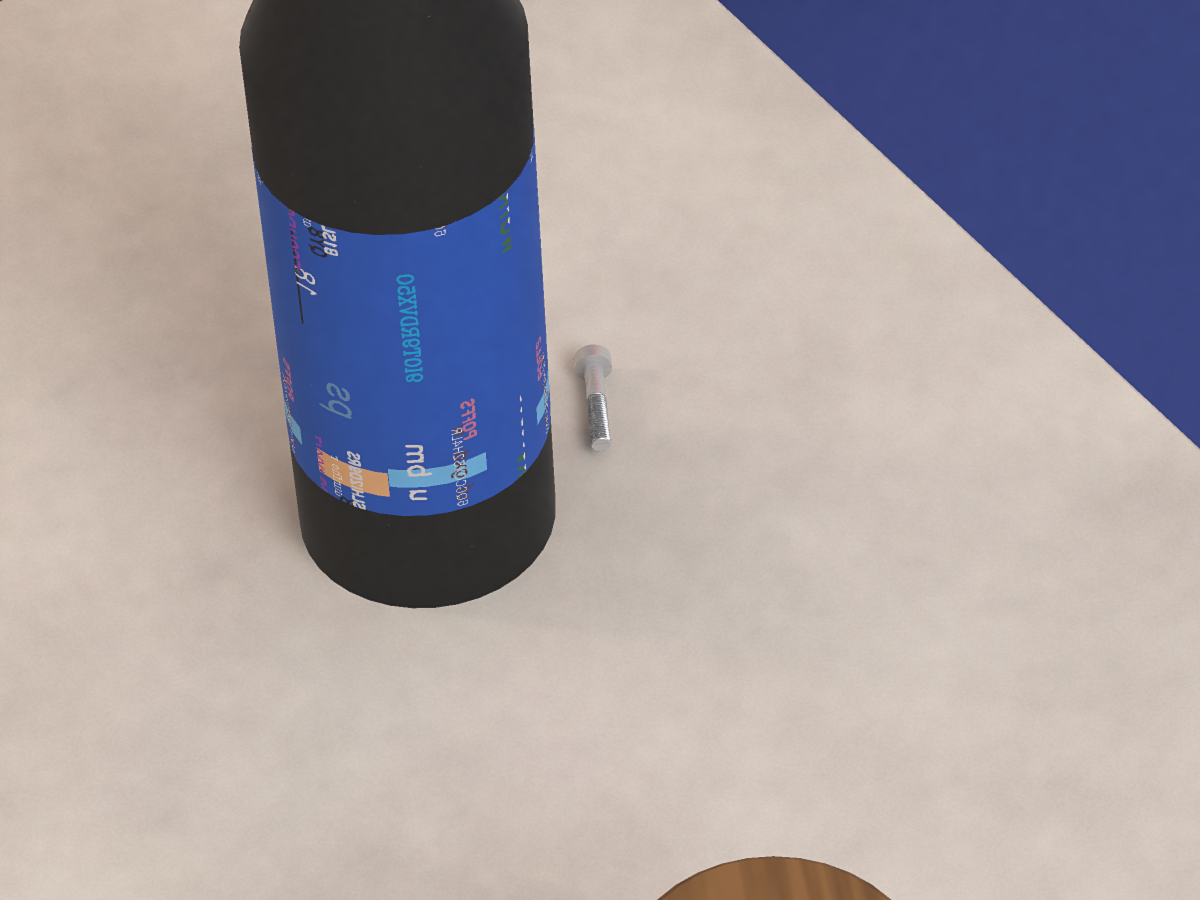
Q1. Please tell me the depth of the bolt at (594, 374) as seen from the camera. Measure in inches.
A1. 48.6 inches.

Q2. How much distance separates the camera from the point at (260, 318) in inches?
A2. 49.9 inches.

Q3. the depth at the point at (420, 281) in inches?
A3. 42.9 inches.

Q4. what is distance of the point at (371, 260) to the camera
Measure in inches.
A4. 42.6 inches.

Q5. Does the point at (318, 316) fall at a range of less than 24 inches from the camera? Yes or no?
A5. No.

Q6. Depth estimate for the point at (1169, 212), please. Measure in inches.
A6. 97.7 inches.

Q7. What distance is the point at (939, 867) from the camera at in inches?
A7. 43.9 inches.

